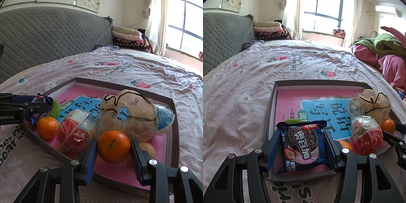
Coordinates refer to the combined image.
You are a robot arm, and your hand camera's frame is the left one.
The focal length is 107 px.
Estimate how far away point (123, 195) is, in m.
0.102
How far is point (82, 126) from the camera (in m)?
0.127
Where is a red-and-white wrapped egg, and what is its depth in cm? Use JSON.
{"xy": [75, 132], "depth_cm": 12.0}
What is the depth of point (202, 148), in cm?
15.4
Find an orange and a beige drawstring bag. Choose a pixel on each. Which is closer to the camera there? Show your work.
Orange: at (113, 146), depth ≈ 10.1 cm
Beige drawstring bag: at (132, 111), depth ≈ 13.3 cm
Compare the depths: 10.1 < 13.3
Closer: orange
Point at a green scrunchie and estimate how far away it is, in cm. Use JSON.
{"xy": [56, 109], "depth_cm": 19.9}
